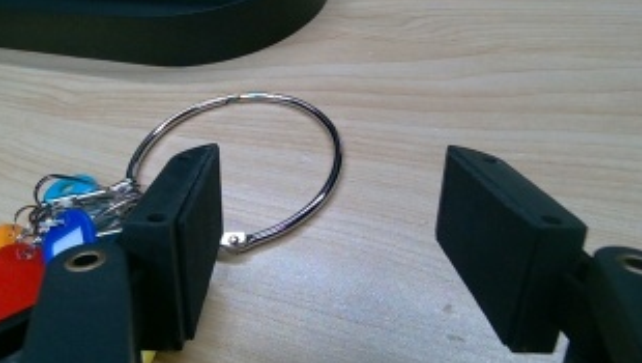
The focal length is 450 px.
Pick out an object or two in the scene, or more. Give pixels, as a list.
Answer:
- metal key ring (326,137)

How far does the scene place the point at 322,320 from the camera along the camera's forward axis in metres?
0.14

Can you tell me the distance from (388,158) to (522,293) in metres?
0.11

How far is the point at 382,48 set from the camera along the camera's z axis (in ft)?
0.75

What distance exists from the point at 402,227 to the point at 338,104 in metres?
0.07

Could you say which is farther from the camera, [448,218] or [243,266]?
[243,266]

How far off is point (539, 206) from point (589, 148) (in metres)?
0.12

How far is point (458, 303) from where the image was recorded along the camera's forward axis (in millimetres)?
140

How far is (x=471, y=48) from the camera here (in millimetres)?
222

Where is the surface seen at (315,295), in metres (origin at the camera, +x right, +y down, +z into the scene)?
(-0.002, 0.036, 0.145)

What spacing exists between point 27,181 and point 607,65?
0.859 feet

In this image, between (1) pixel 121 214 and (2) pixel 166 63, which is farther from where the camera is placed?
(2) pixel 166 63

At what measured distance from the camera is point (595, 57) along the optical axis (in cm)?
21.2

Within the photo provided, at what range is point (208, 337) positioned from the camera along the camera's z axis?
0.454 ft

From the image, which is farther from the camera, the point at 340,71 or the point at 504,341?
the point at 340,71

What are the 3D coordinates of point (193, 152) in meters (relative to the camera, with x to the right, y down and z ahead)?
(-0.028, -0.006, 0.097)

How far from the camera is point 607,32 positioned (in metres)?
0.22

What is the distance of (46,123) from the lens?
212mm
